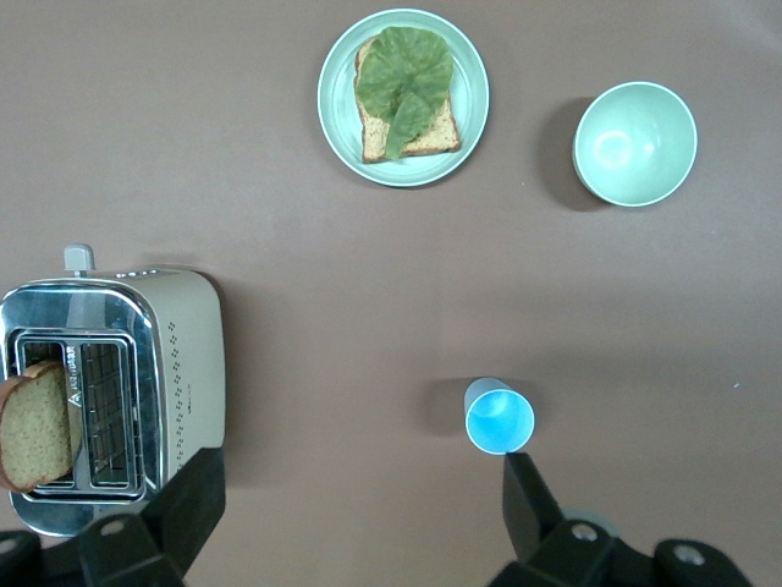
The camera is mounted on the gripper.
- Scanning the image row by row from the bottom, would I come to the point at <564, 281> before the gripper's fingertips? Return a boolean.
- False
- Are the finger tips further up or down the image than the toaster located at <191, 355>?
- Down
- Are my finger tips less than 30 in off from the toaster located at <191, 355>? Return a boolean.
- True
